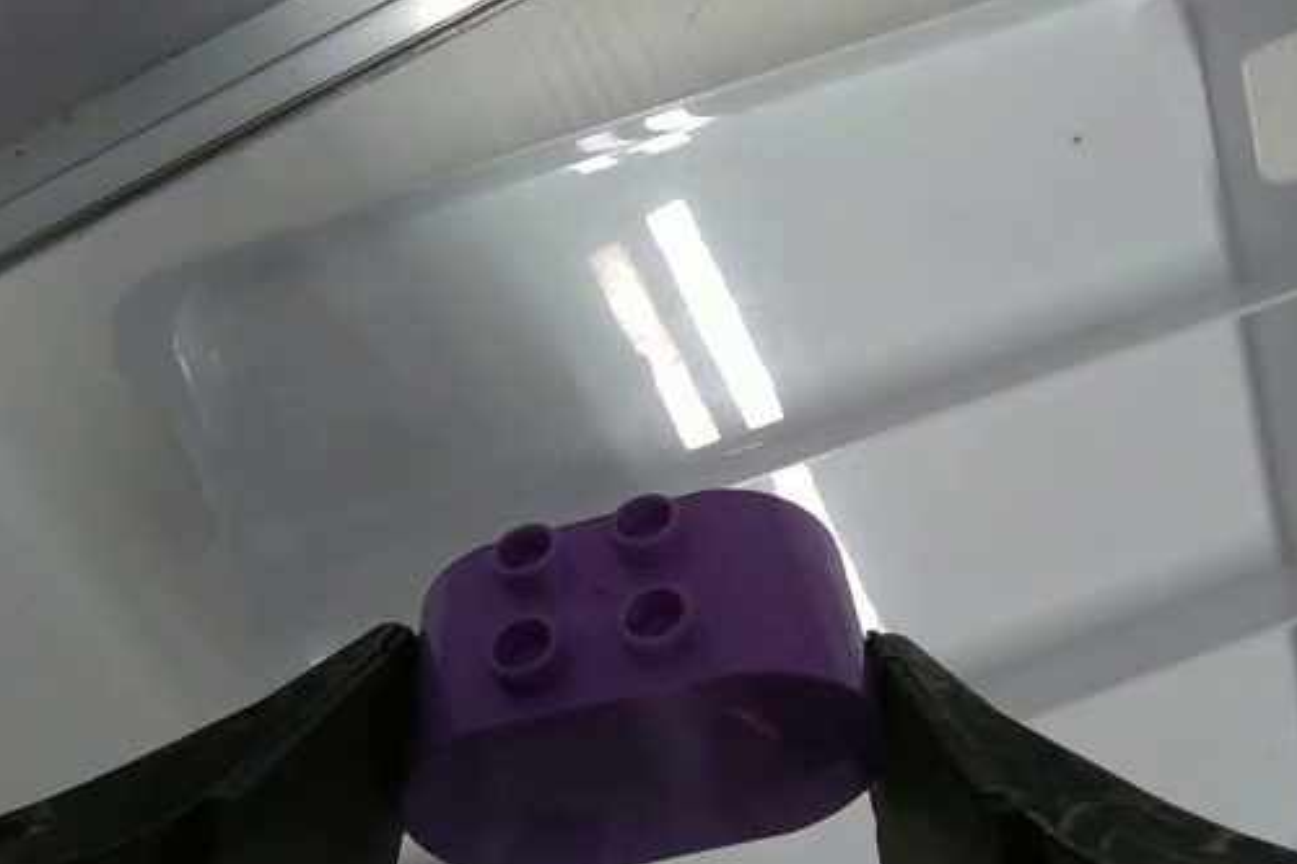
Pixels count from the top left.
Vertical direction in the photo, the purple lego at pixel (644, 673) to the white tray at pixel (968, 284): up.
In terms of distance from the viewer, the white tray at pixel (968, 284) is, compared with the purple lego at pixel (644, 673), farther.
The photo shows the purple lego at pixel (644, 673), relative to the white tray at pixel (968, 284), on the left.
